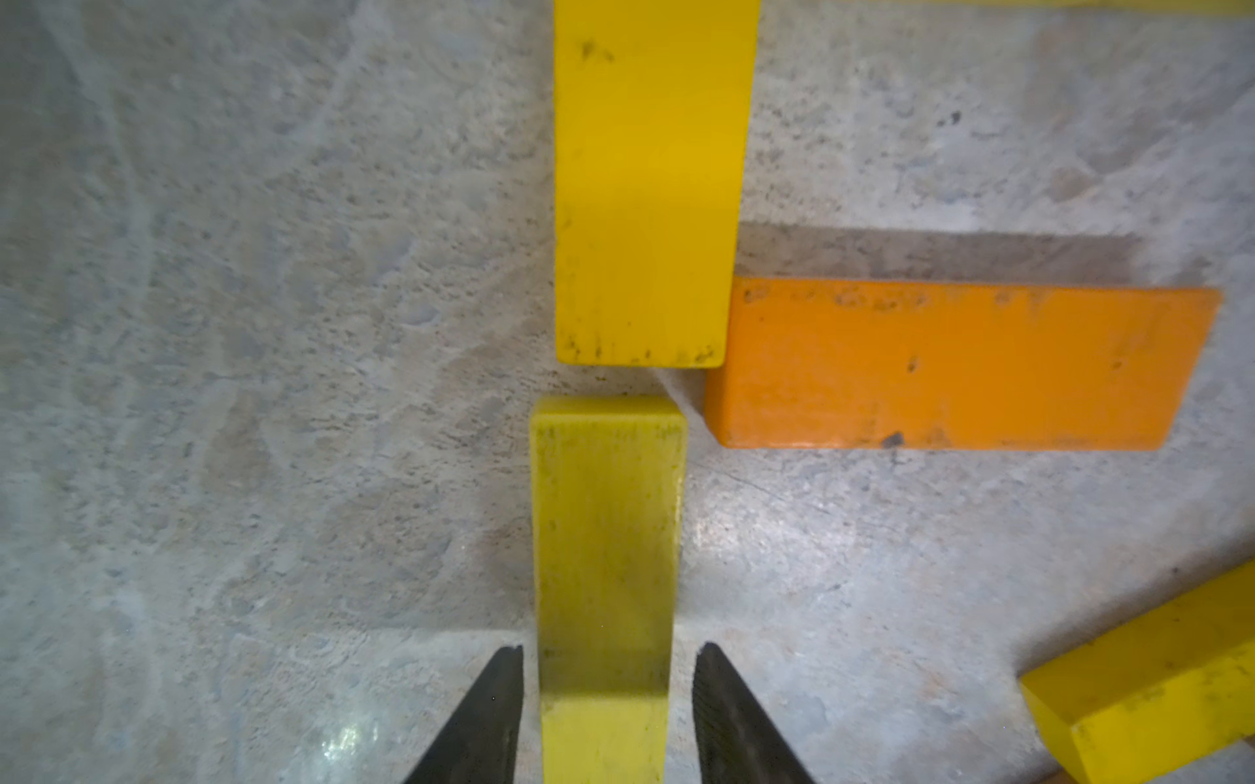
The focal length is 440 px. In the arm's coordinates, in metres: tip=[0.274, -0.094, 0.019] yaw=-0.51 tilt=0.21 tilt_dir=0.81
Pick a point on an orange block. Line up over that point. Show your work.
Orange block: pixel (917, 366)
Spot straight below the gripper: (609, 659)
Error right in the image ≈ 0.053 m
Error up in the image ≈ 0.061 m
Image right, in the arm's axes = (cos(yaw), sin(yaw)) = (cos(-0.51), sin(-0.51)) = (0.873, -0.488)
Image up, in the arm's axes = (-sin(yaw), cos(yaw)) = (0.488, 0.873)
Move = error right × image right + error up × image up = 0.053 × (0.873, -0.488) + 0.061 × (0.488, 0.873) = (0.076, 0.027) m
Target = tip + move = (0.274, -0.094) + (0.076, 0.027) = (0.350, -0.067) m
Distance to move = √(0.076² + 0.027²) = 0.081 m
Lined up before moving (within 0.02 m)? 0.081 ≥ 0.02, so no
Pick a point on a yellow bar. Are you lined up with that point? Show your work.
Yellow bar: pixel (651, 61)
Spot straight below the gripper: (609, 659)
Error right in the image ≈ 0.006 m
Error up in the image ≈ 0.102 m
Image right, in the arm's axes = (cos(yaw), sin(yaw)) = (cos(-0.51), sin(-0.51)) = (0.873, -0.488)
Image up, in the arm's axes = (-sin(yaw), cos(yaw)) = (0.488, 0.873)
Move = error right × image right + error up × image up = 0.006 × (0.873, -0.488) + 0.102 × (0.488, 0.873) = (0.055, 0.086) m
Target = tip + move = (0.274, -0.094) + (0.055, 0.086) = (0.329, -0.008) m
Distance to move = √(0.055² + 0.086²) = 0.102 m
Lined up (within 0.02 m)? 0.102 ≥ 0.02, so no
